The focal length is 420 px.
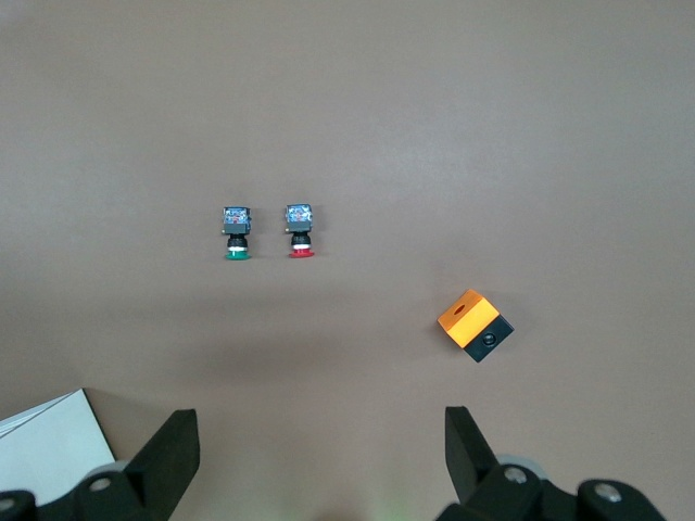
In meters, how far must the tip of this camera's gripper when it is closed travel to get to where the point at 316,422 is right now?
0.561

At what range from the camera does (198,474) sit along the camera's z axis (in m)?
0.700

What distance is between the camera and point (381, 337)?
66.6 centimetres

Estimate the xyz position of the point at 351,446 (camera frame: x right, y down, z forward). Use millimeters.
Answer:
(2, 303, 688)

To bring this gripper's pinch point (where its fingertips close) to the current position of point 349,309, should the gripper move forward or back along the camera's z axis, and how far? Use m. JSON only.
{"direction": "forward", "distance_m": 0.498}

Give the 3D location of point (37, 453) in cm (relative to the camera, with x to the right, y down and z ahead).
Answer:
(-42.5, 26.0, 56.7)

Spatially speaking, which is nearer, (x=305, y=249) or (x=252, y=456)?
(x=305, y=249)

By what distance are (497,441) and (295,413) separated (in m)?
0.333

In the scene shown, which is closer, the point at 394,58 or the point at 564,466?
the point at 394,58

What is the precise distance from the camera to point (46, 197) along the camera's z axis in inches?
25.71

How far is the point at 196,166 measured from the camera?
642 mm

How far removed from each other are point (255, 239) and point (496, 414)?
1.562 ft

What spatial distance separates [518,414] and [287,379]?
378mm

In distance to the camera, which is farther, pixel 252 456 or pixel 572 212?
pixel 252 456

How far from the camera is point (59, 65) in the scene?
630 millimetres

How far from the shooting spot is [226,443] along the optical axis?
0.692 m

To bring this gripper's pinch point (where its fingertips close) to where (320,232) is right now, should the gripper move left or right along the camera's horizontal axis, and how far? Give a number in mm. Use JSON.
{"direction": "left", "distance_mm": 34}

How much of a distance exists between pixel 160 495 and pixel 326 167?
558mm

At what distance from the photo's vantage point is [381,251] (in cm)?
65.0

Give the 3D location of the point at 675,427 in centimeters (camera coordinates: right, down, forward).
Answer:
(52.5, 26.6, 67.1)

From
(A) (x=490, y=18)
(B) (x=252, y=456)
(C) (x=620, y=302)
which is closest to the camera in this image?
(A) (x=490, y=18)

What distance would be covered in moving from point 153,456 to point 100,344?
0.664 metres

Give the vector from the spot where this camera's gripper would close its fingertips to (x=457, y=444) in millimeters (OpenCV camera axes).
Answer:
(46, -1, -28)

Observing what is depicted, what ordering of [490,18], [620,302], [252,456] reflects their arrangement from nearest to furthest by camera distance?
1. [490,18]
2. [620,302]
3. [252,456]

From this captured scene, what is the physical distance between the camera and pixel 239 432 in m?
0.690

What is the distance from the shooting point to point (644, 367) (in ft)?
2.167

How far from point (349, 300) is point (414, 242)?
0.443 feet
